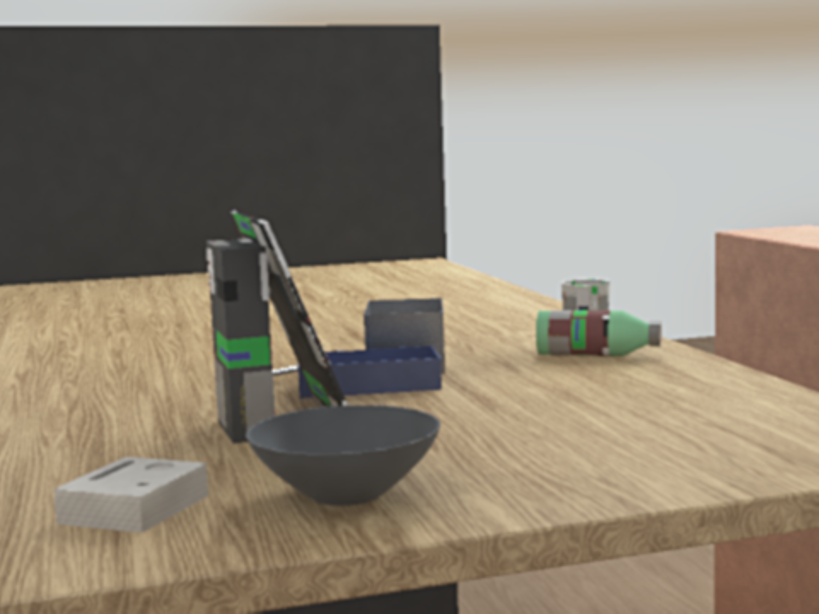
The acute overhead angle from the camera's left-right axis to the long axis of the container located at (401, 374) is 6°.
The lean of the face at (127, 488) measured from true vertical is 88°.
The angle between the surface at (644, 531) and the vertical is 0°.
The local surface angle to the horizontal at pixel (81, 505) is 90°.
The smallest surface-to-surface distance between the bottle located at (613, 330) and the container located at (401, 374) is 5.6in.
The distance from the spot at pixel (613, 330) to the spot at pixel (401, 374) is 10.8in.
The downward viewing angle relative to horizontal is 9°.
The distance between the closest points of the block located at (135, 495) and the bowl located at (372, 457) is 1.6in.
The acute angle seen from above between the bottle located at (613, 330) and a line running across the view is 16°.
